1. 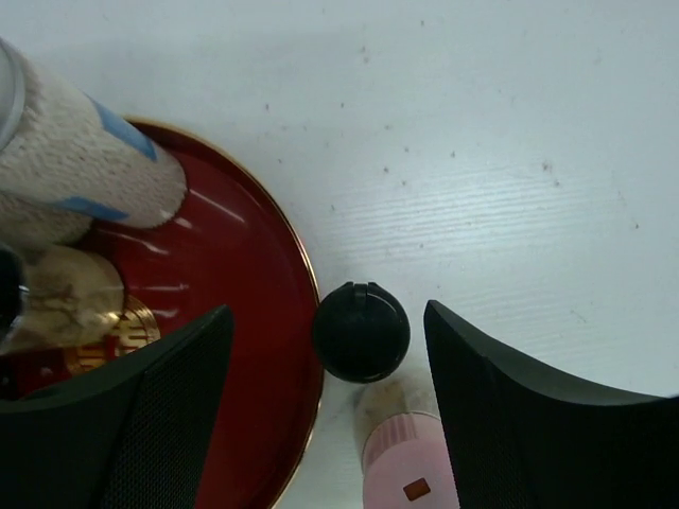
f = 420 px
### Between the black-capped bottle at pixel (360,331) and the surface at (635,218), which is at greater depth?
surface at (635,218)

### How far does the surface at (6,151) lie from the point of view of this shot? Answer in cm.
15.5

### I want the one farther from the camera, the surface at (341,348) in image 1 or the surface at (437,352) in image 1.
surface at (341,348) in image 1

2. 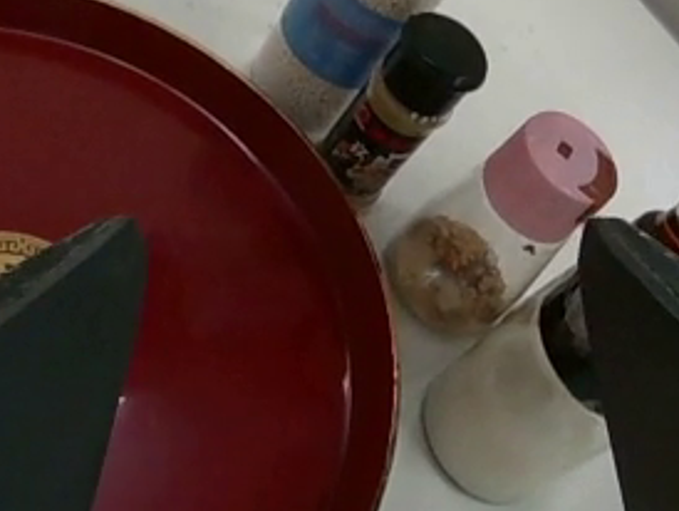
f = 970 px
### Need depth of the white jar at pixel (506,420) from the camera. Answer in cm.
38.2

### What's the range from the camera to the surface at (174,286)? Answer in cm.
40.3

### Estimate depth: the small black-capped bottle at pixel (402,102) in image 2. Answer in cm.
40.2

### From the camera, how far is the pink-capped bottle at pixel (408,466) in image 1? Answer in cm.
16.3

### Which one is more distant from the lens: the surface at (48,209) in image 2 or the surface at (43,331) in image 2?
surface at (48,209) in image 2

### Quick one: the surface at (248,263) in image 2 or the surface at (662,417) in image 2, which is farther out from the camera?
surface at (248,263) in image 2

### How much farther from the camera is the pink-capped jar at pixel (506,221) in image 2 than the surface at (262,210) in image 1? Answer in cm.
12.4

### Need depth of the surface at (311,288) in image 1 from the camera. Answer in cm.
25.8

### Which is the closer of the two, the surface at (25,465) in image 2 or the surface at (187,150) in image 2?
surface at (25,465) in image 2

